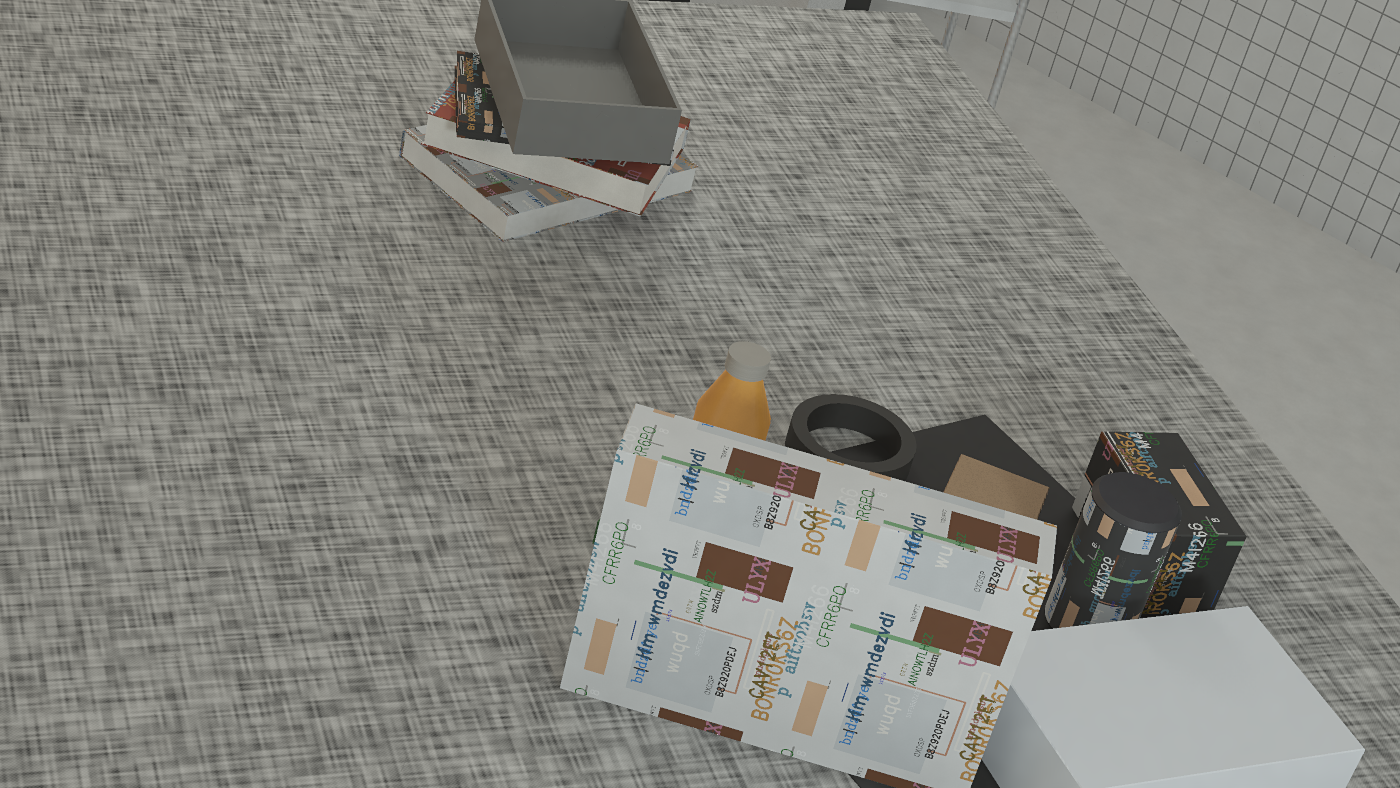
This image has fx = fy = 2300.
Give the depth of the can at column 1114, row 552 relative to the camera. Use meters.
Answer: 1.62
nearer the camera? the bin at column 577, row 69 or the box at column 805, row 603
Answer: box
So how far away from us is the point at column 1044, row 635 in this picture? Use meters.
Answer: 1.56
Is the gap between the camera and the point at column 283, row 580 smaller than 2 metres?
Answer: yes
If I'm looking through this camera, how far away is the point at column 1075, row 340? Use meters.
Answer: 2.03
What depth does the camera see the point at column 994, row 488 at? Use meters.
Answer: 1.76
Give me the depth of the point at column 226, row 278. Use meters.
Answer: 1.83
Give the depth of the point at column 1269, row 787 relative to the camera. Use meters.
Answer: 1.52
